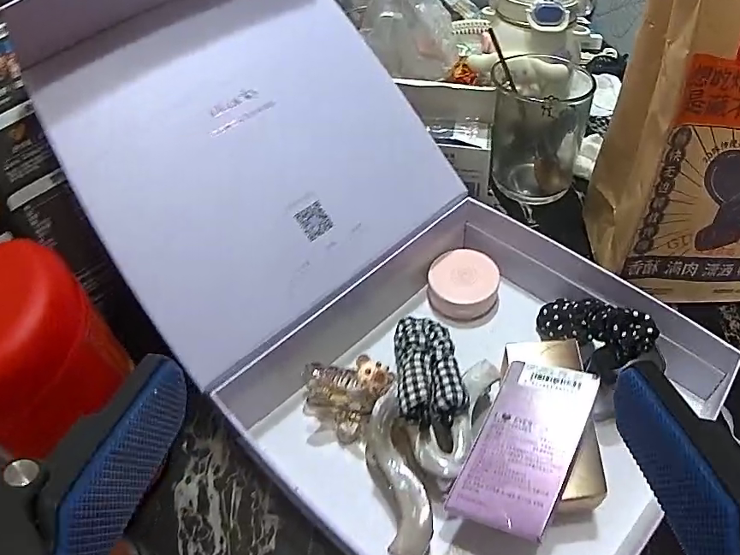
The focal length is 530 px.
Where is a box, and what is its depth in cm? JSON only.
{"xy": [270, 196], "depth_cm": 30.5}
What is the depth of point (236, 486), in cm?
27.3
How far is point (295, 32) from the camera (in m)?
0.343
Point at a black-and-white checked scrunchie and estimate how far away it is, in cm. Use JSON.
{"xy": [428, 365], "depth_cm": 28.1}
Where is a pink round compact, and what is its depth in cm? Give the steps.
Location: (465, 277)
Edges: (428, 284), (499, 284)
Span in pixels = 499 - 428 = 71 px
Real span ~ 4.9 cm
Distance = focal length * real span / span in pixels = 530 * 4.9 / 71 = 36.6 cm
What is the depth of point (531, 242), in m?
0.349
